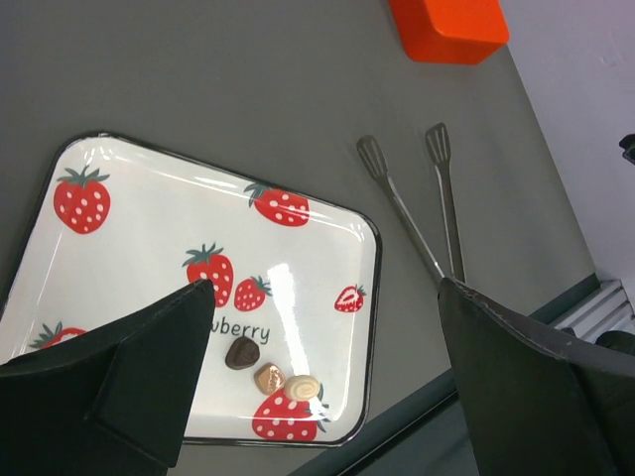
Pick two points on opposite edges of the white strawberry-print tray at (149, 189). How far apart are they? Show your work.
True span ≈ 35.4 cm
Opposite edges: (25, 249), (371, 357)
Apparent span = √((371 - 25)² + (357 - 249)²) = 362 px
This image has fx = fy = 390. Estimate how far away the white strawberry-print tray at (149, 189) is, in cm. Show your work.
Distance = focal length × true span / apparent span = 390 × 35.4 / 362 = 38.1 cm
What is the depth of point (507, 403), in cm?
9.2
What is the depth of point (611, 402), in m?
0.06
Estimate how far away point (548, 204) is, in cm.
69.9
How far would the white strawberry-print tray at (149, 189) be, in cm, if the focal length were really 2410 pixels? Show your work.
Distance = focal length × true span / apparent span = 2410 × 35.4 / 362 = 235.7 cm
